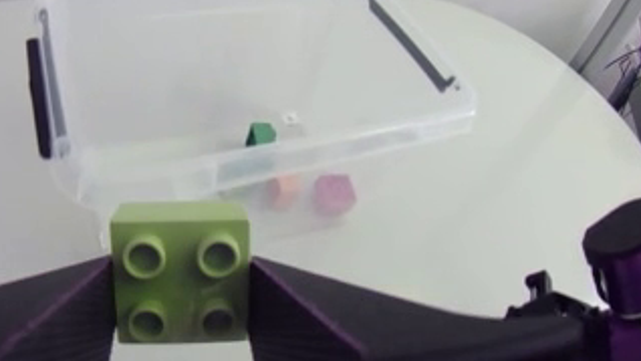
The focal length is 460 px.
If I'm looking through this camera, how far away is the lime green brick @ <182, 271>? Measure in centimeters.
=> 9.6 cm
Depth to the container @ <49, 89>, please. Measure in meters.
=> 0.212 m
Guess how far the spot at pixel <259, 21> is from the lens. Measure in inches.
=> 14.7 in
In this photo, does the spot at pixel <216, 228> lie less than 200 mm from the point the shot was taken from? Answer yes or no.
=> Yes
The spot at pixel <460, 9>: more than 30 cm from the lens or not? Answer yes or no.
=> Yes
